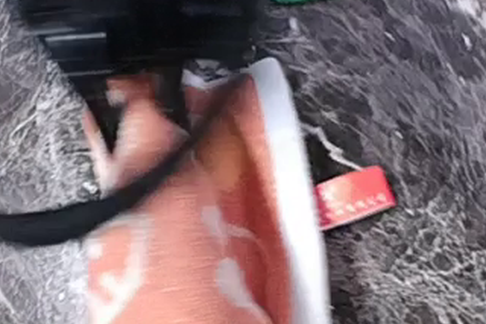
(1) Quick one: in the image, is the orange bunny towel at (210, 291) right of the red tag or left of it?
Solution: Left
(2) Toward the orange bunny towel at (210, 291), does the red tag need to move up or down in the image?
Solution: Down
(3) Based on the photo, is the red tag too wide to grip with fingers that open to 4 centimetres?
Solution: No
